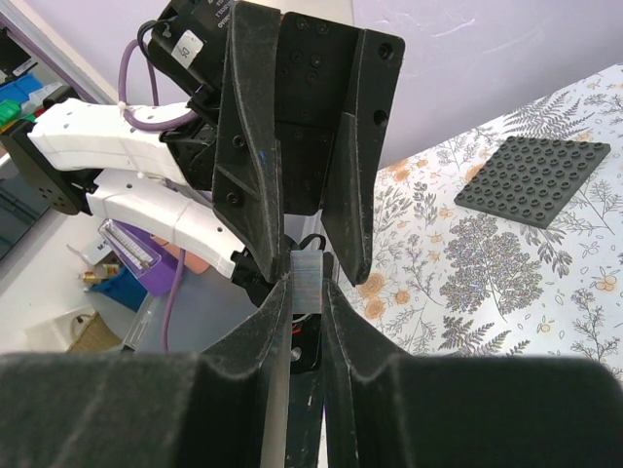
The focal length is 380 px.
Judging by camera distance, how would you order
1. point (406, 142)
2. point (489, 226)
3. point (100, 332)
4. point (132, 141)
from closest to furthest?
point (132, 141) → point (489, 226) → point (406, 142) → point (100, 332)

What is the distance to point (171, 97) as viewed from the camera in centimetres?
68.3

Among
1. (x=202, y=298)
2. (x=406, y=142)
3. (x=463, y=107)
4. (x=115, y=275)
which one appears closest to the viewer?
(x=463, y=107)

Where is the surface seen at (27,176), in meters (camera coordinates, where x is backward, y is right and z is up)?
(-0.426, -0.320, 0.069)

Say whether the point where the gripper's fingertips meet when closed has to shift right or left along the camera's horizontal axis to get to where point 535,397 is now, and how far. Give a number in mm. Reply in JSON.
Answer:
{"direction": "right", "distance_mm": 20}

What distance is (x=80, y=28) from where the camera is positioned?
0.620m

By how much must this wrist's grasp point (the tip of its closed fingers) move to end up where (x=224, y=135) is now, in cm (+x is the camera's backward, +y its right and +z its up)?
(-3.3, -4.0, 6.8)

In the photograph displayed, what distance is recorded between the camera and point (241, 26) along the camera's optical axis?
0.529 ft

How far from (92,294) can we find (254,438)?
8.301ft

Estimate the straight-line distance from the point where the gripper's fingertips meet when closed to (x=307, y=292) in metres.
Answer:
0.003

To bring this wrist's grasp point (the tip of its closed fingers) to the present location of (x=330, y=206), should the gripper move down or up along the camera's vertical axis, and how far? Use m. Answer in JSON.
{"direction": "up", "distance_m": 0.035}

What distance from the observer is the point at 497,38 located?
0.551m

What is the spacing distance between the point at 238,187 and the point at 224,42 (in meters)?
0.108

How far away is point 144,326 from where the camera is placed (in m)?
0.851

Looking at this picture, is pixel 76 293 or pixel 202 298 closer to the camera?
pixel 202 298

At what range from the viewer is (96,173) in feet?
1.474

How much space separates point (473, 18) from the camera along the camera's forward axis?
53.8cm

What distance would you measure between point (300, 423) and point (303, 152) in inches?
13.95

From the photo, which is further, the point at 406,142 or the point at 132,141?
the point at 406,142

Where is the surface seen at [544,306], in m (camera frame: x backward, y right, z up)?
(-0.364, 0.223, -0.066)

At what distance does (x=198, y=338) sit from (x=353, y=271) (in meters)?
0.604

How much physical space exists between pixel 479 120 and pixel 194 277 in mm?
658

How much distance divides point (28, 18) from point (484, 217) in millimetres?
755

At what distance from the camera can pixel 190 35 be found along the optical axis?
0.235 m

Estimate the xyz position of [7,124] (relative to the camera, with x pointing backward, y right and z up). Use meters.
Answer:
(-2.219, -1.787, 0.667)

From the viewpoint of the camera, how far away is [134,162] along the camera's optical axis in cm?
37.5

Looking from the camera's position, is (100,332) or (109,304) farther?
(109,304)
